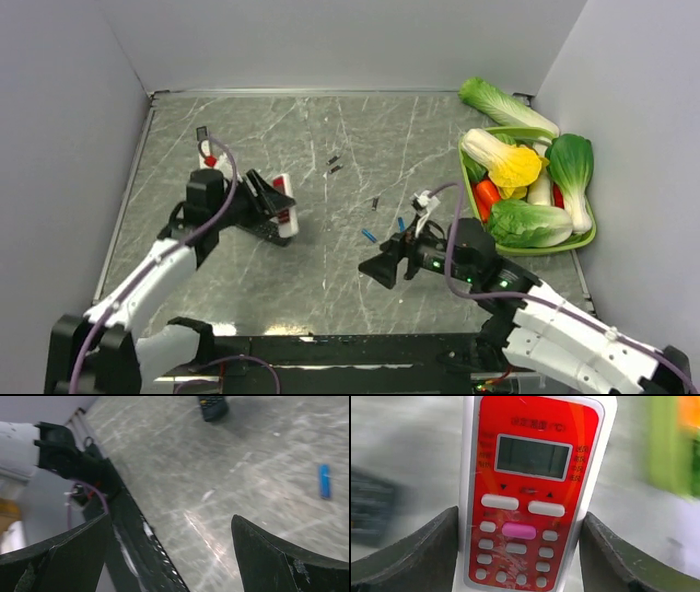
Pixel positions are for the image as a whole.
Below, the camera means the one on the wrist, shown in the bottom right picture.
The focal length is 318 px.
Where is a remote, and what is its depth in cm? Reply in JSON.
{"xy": [537, 457], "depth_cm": 11.7}
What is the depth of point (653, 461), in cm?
55.1
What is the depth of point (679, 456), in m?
0.517
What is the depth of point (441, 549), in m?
0.110
